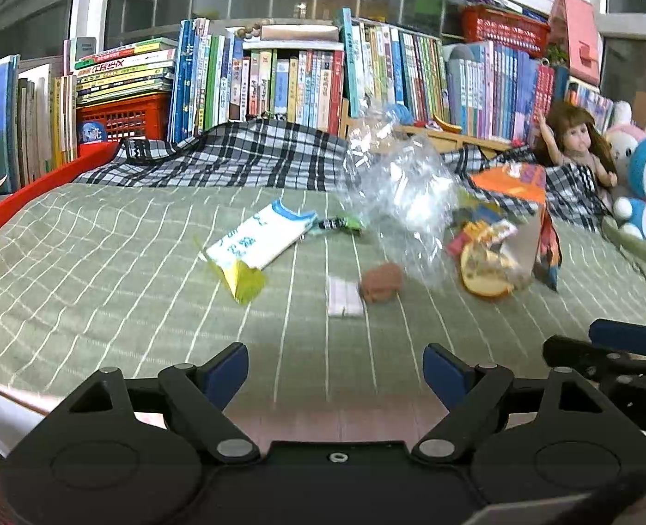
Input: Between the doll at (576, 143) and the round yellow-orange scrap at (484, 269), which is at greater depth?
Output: The doll.
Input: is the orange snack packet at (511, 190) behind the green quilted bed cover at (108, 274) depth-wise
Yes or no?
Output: Yes.
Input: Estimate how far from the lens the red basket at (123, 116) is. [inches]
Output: 24 in.
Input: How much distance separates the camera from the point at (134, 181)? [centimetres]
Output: 49 cm.
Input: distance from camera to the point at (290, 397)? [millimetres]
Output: 193 mm.
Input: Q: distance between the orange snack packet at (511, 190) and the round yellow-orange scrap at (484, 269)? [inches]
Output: 4 in.
